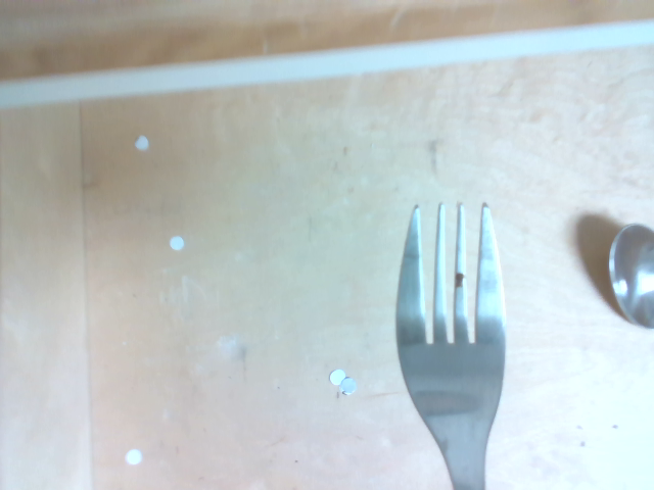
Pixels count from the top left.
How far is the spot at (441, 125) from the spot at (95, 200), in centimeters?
about 20.4 cm
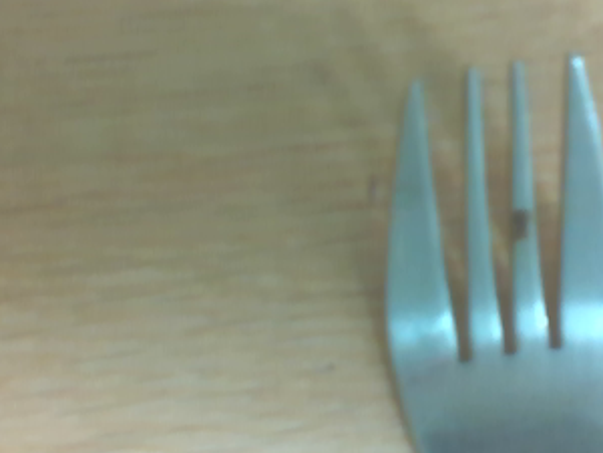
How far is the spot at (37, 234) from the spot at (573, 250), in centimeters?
about 7.1 cm
